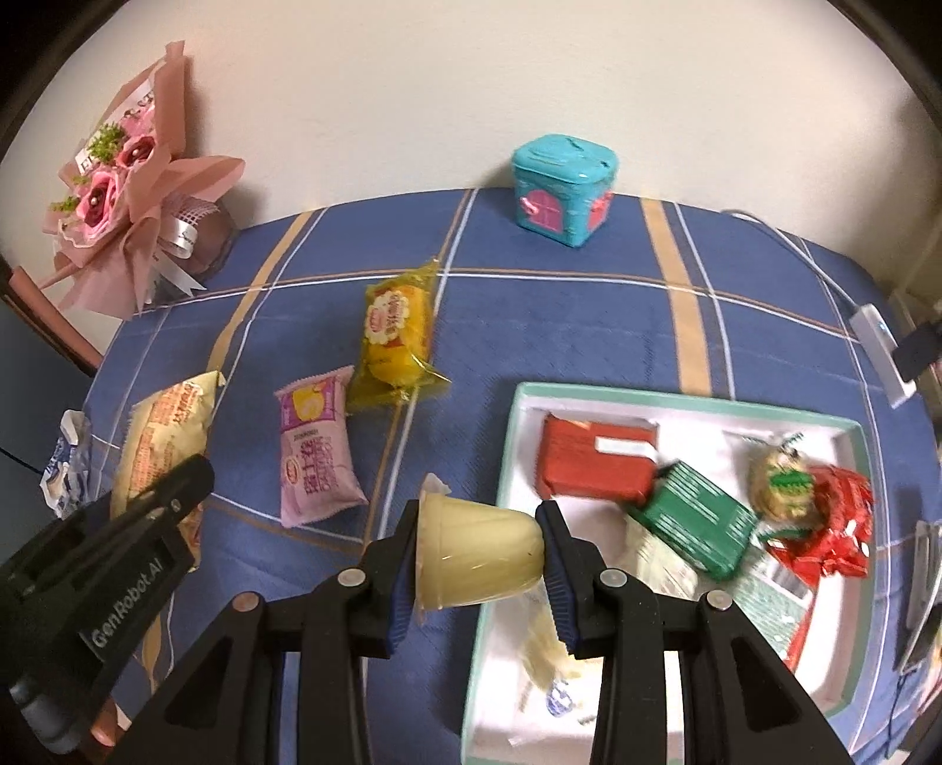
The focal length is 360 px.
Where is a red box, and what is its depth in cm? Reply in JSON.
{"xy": [595, 462], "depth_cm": 19.5}
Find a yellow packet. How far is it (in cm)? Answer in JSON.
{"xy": [398, 339], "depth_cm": 22.6}
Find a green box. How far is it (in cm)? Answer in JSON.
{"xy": [698, 521], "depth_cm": 16.9}
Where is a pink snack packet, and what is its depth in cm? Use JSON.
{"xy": [318, 453], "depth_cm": 21.2}
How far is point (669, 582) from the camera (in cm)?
16.0
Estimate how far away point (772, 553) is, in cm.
15.5
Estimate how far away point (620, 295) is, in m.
0.27
